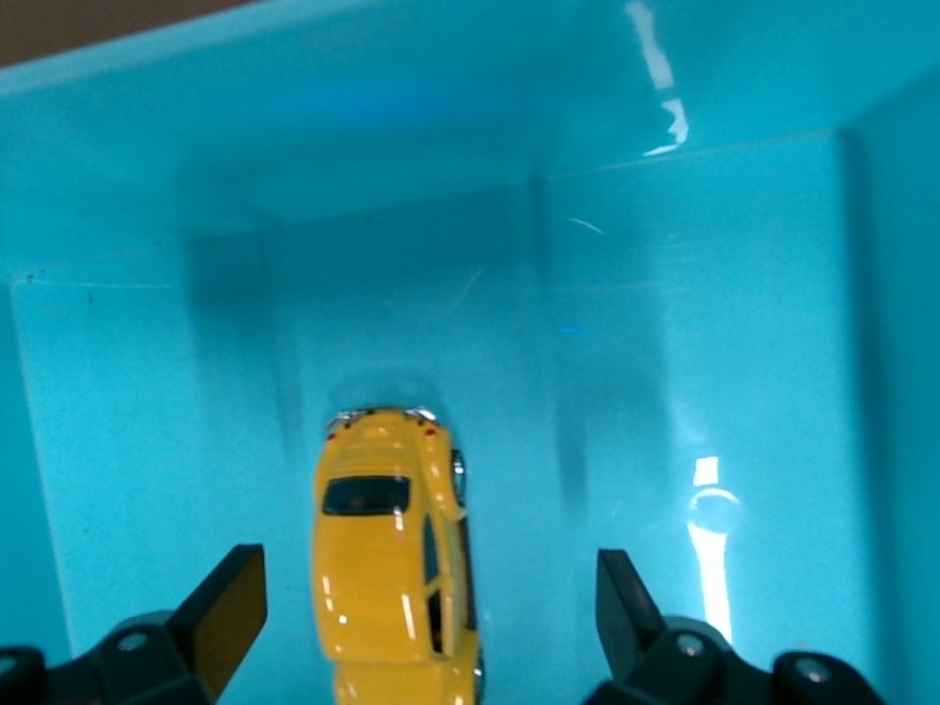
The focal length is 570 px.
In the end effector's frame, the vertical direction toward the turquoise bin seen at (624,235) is up.
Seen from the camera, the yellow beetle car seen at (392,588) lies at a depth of 16.4 centimetres.
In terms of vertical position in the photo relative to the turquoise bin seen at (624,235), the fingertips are further down.
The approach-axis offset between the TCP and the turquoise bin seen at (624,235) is 2.1 centimetres.
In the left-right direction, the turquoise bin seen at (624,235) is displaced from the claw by 5.7 centimetres right.
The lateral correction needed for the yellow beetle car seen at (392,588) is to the left.
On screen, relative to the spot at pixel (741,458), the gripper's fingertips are lower.
